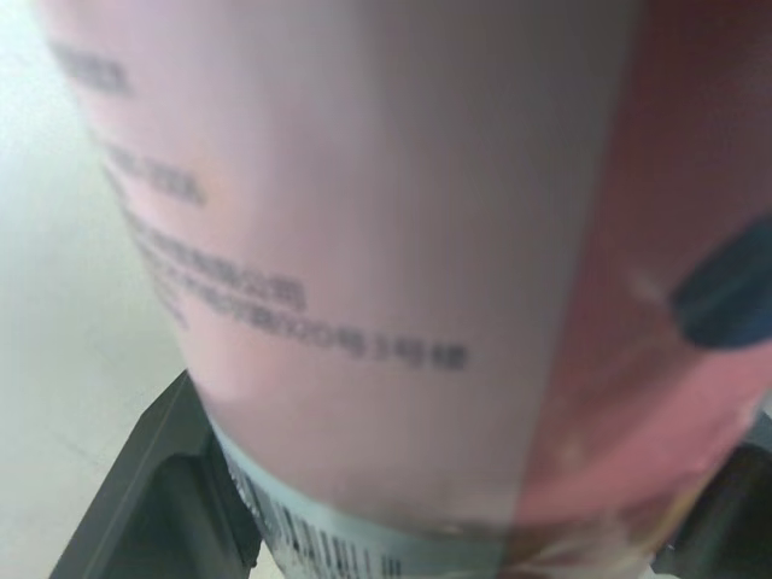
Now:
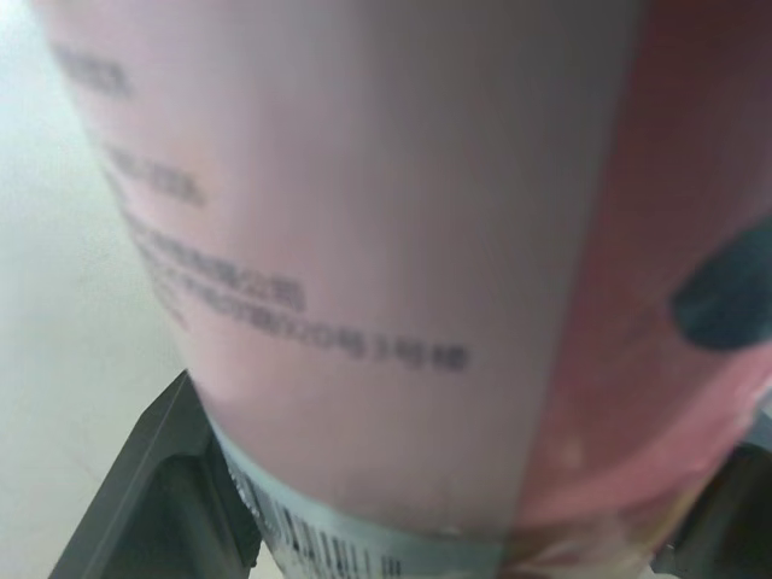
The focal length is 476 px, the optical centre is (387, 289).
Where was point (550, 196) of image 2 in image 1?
[542, 118]
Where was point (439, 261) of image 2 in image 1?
[431, 197]
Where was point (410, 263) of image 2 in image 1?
[401, 202]
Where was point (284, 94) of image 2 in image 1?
[252, 25]
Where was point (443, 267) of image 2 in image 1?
[435, 203]
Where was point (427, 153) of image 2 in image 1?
[411, 80]
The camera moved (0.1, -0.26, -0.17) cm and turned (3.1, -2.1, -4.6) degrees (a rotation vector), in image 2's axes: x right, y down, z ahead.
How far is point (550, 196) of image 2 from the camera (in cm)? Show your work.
In image 1: (542, 118)
Lens distortion: small
Without the rotation = (542, 118) rotated by (-3.1, 2.1, 4.6) degrees = (571, 158)
Disparity in y = 158 - 196 = -38 px
Pixels from centre = 158 - 289 = -131 px
Depth = (focal length * move down - pixels from centre * move ahead) / disparity = (476 * (-0.26) - (-131) * (-0.17)) / (-38) = (-123.76 - 22.27) / (-38) = -146.03 / (-38) = 3.8 cm
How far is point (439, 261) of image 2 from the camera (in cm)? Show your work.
In image 1: (431, 197)
Lens distortion: small
Without the rotation = (431, 197) rotated by (-3.1, 2.1, 4.6) degrees = (454, 228)
Disparity in y = 228 - 261 = -33 px
Pixels from centre = 228 - 289 = -61 px
Depth = (focal length * move down - pixels from centre * move ahead) / disparity = (476 * (-0.26) - (-61) * (-0.17)) / (-33) = (-123.76 - 10.37) / (-33) = -134.13 / (-33) = 4.1 cm
